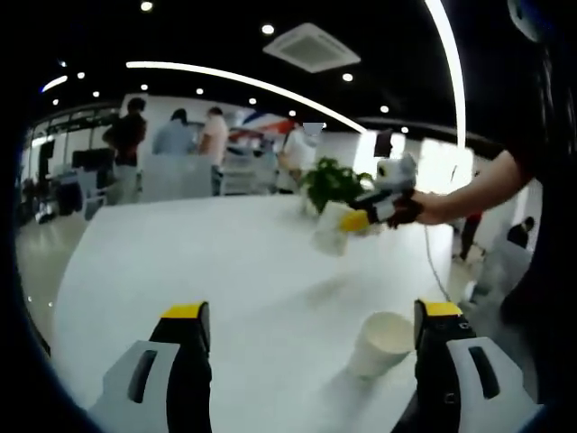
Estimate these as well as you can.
* **the point at (401,356) camera depth:** 15.4 cm
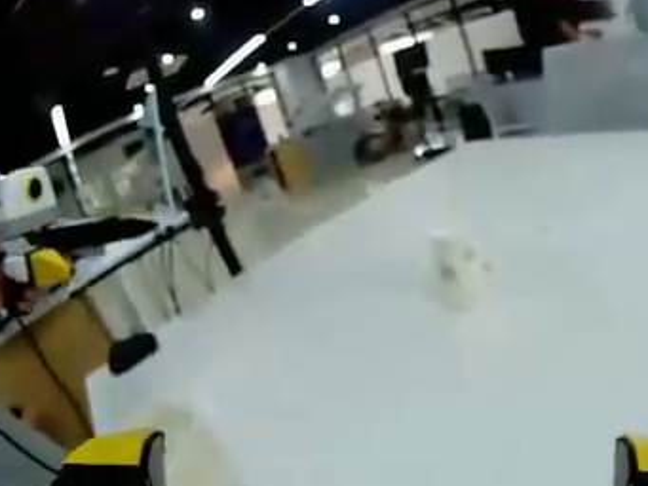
* **the point at (276,128) camera depth:** 600.1 cm
